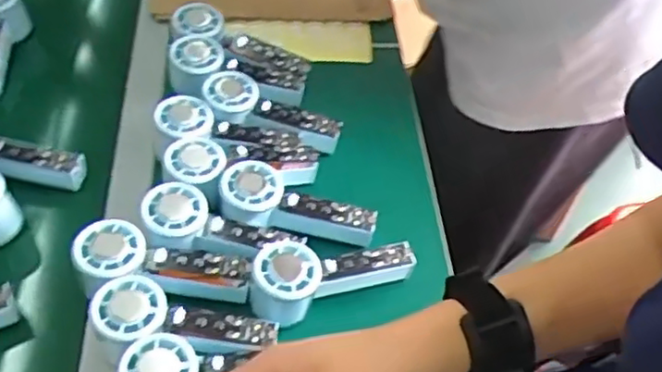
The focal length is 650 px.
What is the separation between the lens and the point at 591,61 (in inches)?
27.35

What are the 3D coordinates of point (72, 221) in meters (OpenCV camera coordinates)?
(-0.273, 0.038, 0.687)

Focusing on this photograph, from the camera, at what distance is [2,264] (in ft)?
2.067

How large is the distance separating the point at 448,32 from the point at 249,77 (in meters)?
0.284

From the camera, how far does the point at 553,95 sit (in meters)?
0.730

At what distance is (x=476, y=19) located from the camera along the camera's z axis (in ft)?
2.416

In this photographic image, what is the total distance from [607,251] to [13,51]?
0.727 metres

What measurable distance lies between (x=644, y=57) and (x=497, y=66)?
0.157 meters

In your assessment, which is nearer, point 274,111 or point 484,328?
point 484,328

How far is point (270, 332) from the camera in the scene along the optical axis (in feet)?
1.758

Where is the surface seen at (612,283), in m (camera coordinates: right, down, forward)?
(0.144, 0.050, 0.332)

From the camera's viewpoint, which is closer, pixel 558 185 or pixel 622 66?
pixel 622 66

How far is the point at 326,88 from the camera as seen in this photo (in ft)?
2.561

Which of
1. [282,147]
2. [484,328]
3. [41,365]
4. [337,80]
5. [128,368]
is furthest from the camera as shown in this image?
[337,80]

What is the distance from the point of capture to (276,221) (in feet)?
1.977

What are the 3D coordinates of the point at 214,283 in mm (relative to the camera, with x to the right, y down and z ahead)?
(-101, 85, 564)

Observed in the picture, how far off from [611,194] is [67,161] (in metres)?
1.203

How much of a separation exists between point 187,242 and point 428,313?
29.9cm

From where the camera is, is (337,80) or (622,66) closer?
(622,66)

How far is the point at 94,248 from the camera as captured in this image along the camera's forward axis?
53.8 centimetres

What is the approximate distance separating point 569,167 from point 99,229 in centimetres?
56.8

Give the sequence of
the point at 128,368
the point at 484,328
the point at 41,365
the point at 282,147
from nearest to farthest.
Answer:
the point at 484,328 < the point at 128,368 < the point at 41,365 < the point at 282,147

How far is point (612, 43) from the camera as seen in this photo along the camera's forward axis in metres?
0.683
